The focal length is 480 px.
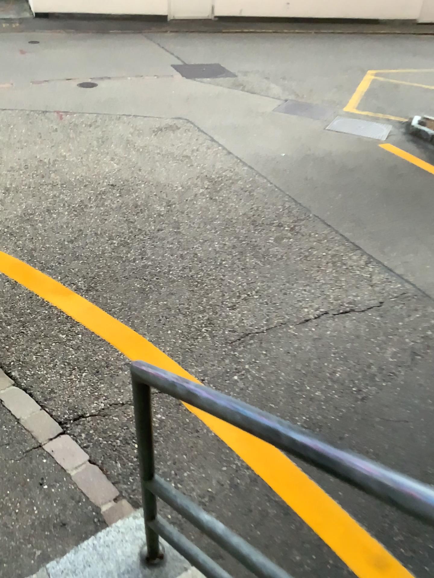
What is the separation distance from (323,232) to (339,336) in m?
1.16

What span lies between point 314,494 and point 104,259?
1988 millimetres

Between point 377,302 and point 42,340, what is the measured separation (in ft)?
6.39

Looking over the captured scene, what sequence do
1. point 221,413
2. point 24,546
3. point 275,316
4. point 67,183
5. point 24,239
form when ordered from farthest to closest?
1. point 67,183
2. point 24,239
3. point 275,316
4. point 24,546
5. point 221,413

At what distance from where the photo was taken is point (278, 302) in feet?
9.48

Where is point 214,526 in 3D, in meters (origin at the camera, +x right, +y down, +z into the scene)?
(0.00, 0.55, 1.08)

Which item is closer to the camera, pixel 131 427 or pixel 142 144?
pixel 131 427

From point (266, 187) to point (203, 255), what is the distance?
47.4 inches

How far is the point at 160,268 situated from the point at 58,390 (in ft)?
3.68

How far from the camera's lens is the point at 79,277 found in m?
3.03

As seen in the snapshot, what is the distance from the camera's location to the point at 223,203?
153 inches

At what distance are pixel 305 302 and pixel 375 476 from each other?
2325 millimetres

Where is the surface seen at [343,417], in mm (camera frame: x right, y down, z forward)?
(594, 629, 2227)

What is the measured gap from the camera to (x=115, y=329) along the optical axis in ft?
8.36

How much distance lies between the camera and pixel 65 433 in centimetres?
209

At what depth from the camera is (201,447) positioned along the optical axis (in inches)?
81.9

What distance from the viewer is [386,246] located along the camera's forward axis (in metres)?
3.46

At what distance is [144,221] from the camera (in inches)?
142

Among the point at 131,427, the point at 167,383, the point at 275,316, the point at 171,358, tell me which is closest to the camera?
the point at 167,383

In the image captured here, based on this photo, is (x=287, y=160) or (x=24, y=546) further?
(x=287, y=160)

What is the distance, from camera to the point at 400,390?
2.34 m

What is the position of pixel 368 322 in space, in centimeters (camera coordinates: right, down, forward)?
(87, 23, 274)

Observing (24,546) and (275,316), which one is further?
(275,316)
